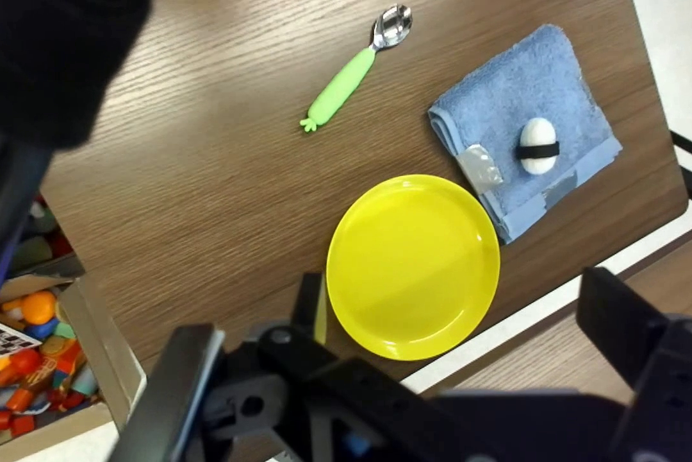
To pick up the yellow plate located at 413,257, how wide is it across? Report lengths in cm. Leave out the unit.
17.9
Depth reading at the yellow plate located at 413,257? Report lengths in cm. Leave out the unit.
47.8
